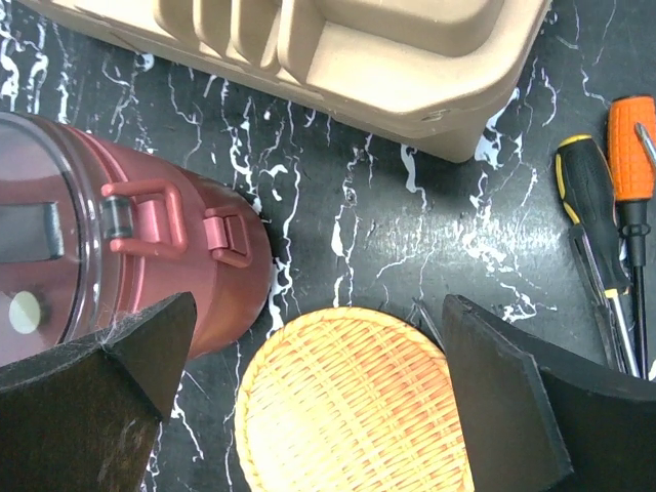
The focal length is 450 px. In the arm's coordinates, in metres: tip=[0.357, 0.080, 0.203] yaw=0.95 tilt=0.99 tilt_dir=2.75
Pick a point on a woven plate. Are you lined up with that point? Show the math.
Woven plate: pixel (347, 425)
Where the gripper would land if lowered straight down: (405, 294)
Gap right in the image ≈ -0.042 m
Gap up in the image ≈ -0.095 m
Image right, in the arm's axes = (cos(yaw), sin(yaw)) = (cos(0.95), sin(0.95)) = (0.582, 0.813)
Image up, in the arm's axes = (-sin(yaw), cos(yaw)) = (-0.813, 0.582)
Move = gap right · image right + gap up · image up = -0.042 · (0.582, 0.813) + (-0.095) · (-0.813, 0.582) = (0.053, -0.089) m
Target = tip + move = (0.357, 0.080) + (0.053, -0.089) = (0.410, -0.009) m
Length of the move = √(0.053² + (-0.089)²) = 0.104 m
Lined up (within 0.02 m)? 0.104 ≥ 0.02, so no
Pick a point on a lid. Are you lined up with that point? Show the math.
Lid: pixel (9, 192)
Where the gripper would land if lowered straight down: (405, 294)
Gap right in the image ≈ -0.145 m
Gap up in the image ≈ 0.048 m
Image right, in the arm's axes = (cos(yaw), sin(yaw)) = (cos(0.95), sin(0.95)) = (0.582, 0.813)
Image up, in the arm's axes = (-sin(yaw), cos(yaw)) = (-0.813, 0.582)
Move = gap right · image right + gap up · image up = -0.145 · (0.582, 0.813) + 0.048 · (-0.813, 0.582) = (-0.123, -0.090) m
Target = tip + move = (0.357, 0.080) + (-0.123, -0.090) = (0.234, -0.010) m
Length of the move = √((-0.123)² + (-0.090)²) = 0.152 m
Lined up (within 0.02 m)? 0.152 ≥ 0.02, so no
